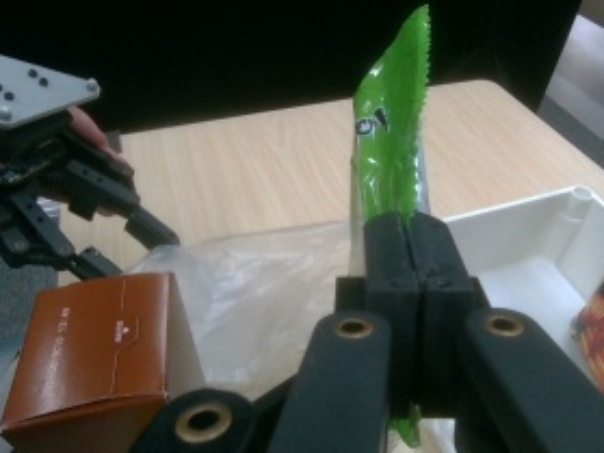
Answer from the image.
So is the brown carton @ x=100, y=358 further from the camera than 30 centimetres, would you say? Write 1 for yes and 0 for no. 0
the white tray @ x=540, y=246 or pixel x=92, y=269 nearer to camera I'd say pixel x=92, y=269.
